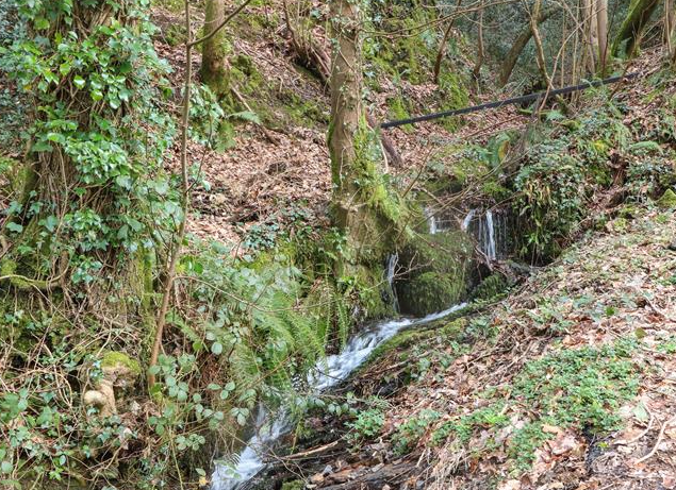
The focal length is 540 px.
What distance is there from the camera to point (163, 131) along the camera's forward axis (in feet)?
17.1

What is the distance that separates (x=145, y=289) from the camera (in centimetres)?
518

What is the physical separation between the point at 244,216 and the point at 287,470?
370cm

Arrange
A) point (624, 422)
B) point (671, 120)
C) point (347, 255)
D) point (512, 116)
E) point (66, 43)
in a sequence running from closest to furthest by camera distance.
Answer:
point (624, 422) < point (66, 43) < point (347, 255) < point (671, 120) < point (512, 116)

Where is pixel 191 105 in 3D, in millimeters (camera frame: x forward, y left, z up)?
(5108, 1364, 1296)

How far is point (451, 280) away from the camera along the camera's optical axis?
8.51 meters

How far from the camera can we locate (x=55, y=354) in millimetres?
4629

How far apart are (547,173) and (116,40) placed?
7.02m

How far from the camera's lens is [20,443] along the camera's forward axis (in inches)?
159

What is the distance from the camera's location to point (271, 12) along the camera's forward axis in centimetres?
1345

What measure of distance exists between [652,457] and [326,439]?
310cm

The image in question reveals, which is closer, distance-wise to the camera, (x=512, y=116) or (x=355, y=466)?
(x=355, y=466)

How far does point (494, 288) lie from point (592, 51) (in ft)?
24.8

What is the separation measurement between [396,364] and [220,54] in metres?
6.65

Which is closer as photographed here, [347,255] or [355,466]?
[355,466]

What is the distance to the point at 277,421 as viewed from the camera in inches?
228

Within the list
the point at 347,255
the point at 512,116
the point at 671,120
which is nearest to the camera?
the point at 347,255

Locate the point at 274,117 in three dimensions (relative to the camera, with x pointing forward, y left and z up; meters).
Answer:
(10.76, 1.25, 2.52)

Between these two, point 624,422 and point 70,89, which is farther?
point 70,89

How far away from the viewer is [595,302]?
5462 millimetres

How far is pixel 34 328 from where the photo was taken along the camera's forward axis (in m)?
4.65

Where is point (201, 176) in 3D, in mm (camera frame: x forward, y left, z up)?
(5472, 1362, 680)

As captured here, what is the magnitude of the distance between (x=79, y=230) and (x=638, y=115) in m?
9.35
